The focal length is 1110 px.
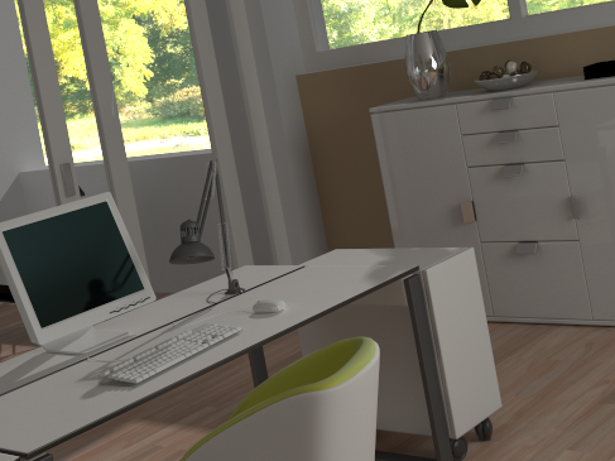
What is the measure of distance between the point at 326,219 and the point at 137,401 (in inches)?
146

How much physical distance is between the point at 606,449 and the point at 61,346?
180 cm

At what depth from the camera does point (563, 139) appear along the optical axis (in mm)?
4973

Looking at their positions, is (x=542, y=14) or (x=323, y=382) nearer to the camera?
(x=323, y=382)

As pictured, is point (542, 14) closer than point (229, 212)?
Yes

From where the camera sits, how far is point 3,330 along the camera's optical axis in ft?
23.8

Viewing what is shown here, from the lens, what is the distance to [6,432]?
9.02ft

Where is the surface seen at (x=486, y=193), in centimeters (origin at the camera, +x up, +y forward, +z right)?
(18, 530, 84)

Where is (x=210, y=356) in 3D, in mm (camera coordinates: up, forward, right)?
(-340, 3099, -267)

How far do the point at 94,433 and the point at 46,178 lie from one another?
11.7 feet

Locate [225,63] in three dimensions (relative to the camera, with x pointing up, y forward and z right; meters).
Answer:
(0.92, 6.11, -0.46)

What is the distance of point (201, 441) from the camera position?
2440 mm

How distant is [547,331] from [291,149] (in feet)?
6.06

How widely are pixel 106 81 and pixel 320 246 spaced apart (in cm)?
171

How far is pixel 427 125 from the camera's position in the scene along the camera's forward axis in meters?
5.41

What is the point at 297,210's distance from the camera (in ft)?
20.8

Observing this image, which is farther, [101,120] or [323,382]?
[101,120]

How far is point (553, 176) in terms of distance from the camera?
5.06 meters

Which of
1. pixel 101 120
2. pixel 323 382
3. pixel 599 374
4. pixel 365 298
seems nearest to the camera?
pixel 323 382

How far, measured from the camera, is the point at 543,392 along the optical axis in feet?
14.6

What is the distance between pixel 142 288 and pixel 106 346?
25 cm

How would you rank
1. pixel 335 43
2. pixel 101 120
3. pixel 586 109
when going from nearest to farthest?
pixel 586 109 < pixel 101 120 < pixel 335 43

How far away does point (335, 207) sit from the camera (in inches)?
252
